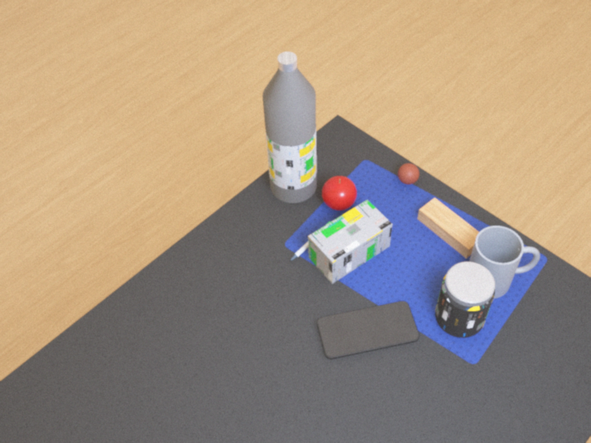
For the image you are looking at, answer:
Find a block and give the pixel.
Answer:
[448,227]

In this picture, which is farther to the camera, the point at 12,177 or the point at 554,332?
the point at 12,177

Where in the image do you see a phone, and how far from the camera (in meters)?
[367, 329], 1.182 meters

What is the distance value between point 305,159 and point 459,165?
1332 mm

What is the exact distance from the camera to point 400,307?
1.205 meters

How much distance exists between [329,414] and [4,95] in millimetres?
2157

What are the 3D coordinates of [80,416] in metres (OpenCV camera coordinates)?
(-0.331, 0.301, 1.117)

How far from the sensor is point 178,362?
1.167 meters

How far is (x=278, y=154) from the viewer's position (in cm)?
125.4

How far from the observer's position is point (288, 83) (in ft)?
3.761

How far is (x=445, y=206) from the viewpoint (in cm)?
130.3

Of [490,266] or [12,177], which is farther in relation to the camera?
[12,177]

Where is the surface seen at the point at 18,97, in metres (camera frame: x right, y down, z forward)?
(-1.047, -0.468, 2.744)

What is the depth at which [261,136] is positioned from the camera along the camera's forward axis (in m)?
2.587

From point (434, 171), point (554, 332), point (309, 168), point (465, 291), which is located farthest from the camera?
point (434, 171)

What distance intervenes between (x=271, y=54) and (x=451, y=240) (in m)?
1.761

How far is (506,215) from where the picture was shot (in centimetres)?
234.4

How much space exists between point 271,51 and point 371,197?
64.81 inches

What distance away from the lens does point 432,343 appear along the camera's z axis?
1173mm
